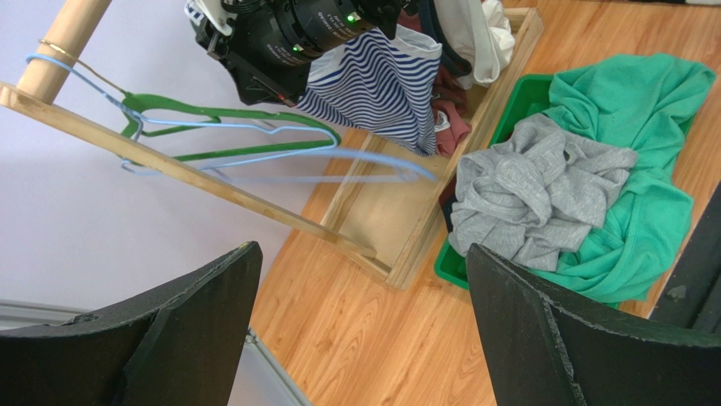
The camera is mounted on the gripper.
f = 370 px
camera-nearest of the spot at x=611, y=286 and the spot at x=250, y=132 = the spot at x=611, y=286
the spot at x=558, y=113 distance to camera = 531 millimetres
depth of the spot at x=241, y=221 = 829 millimetres
